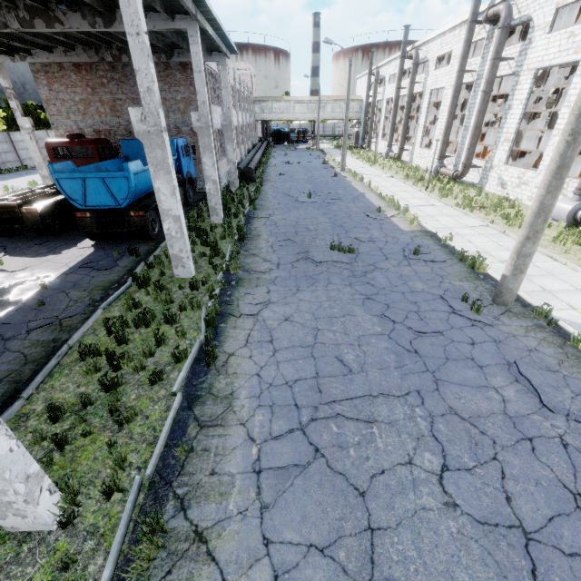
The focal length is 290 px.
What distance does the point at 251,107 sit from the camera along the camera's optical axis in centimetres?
4534

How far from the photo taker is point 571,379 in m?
5.82

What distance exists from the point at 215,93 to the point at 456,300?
903 inches

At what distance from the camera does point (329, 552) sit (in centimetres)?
355

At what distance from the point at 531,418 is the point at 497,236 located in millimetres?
10290

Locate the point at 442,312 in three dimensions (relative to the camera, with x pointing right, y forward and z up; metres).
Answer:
(4.12, 7.88, -0.60)

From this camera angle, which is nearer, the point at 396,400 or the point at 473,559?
the point at 473,559

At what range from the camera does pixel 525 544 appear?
3.59 metres

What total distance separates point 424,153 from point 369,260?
25.3 m

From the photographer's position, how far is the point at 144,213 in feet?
38.5

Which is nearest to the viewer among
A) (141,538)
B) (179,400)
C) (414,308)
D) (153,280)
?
(141,538)

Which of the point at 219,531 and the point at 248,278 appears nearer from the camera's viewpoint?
the point at 219,531

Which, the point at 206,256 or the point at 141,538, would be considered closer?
the point at 141,538

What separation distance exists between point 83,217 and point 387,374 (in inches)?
504

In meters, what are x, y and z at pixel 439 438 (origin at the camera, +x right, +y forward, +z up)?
(2.47, 4.80, -2.44)

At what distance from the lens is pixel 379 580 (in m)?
3.33

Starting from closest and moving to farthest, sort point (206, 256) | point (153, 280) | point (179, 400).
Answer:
point (179, 400), point (153, 280), point (206, 256)

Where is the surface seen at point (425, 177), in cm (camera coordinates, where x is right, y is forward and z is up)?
(1194, 2572, 1001)

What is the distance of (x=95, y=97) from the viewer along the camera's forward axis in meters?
18.5

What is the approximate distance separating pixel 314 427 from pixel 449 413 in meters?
2.45

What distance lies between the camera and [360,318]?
25.3ft

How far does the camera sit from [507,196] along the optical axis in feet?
62.4

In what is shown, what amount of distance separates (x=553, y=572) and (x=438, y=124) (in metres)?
32.1
